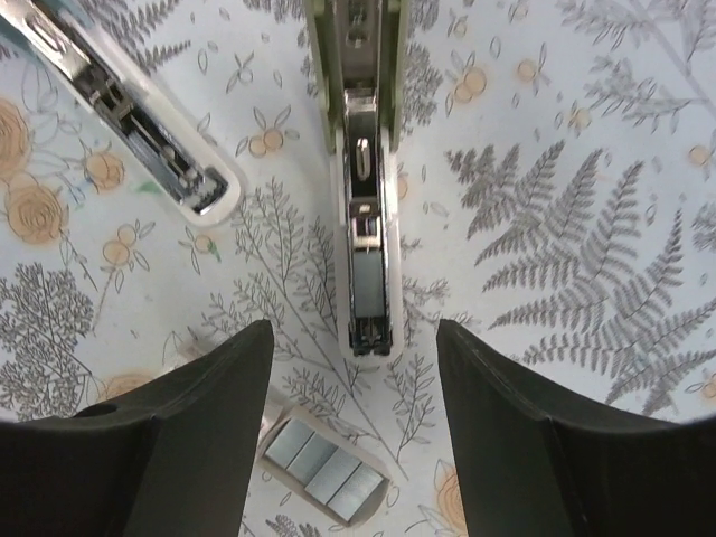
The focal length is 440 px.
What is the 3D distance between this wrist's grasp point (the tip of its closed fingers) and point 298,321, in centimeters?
6.3

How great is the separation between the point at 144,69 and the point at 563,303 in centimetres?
22.2

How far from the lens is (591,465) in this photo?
5.1 cm

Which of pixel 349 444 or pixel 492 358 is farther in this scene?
pixel 349 444

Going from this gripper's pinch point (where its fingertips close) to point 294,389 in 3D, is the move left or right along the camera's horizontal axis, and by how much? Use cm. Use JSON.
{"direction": "left", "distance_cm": 2.9}

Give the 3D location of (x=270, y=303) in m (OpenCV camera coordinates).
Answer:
(-0.041, 0.014, 0.206)

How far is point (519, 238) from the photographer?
0.665 ft

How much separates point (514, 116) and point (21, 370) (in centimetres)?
26.2

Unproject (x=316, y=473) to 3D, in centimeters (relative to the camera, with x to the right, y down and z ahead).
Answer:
(-1.9, 9.0, 19.7)

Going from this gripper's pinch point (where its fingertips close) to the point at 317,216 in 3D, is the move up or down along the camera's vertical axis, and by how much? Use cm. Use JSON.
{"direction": "up", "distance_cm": 4.5}

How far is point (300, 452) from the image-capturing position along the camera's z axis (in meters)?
0.20

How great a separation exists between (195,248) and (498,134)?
0.15 m

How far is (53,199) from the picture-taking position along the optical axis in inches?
8.06

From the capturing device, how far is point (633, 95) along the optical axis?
0.651 feet

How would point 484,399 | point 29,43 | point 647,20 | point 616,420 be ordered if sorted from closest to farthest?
point 616,420 < point 484,399 < point 29,43 < point 647,20

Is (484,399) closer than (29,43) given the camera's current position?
Yes

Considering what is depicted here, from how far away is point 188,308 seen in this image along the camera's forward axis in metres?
0.21

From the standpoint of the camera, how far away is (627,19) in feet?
0.65

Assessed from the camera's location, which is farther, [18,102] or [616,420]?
[18,102]

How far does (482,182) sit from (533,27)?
7.4 centimetres

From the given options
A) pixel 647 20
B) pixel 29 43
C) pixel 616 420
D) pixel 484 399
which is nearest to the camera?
pixel 616 420

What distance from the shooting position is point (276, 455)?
0.20 metres

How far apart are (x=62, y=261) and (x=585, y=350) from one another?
0.25m

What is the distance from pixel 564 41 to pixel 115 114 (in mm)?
198

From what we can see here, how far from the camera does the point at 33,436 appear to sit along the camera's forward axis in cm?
4.2

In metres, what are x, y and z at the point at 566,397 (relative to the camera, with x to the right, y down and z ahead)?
(0.039, 0.023, 0.082)

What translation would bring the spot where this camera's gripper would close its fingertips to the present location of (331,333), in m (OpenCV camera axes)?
(-0.011, 0.009, 0.058)
